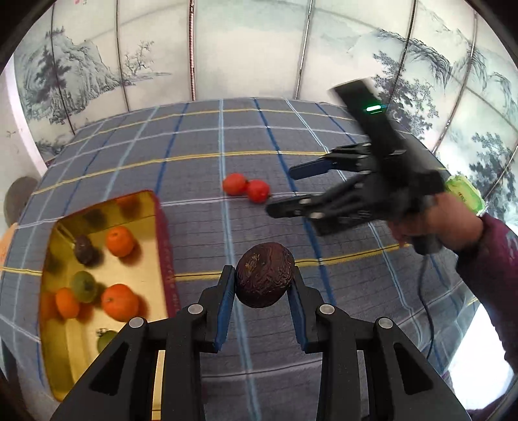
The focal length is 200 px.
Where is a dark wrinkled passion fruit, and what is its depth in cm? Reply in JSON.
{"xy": [265, 269], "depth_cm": 10.0}
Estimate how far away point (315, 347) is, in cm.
6.2
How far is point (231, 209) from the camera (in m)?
0.264
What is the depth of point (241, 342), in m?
0.165
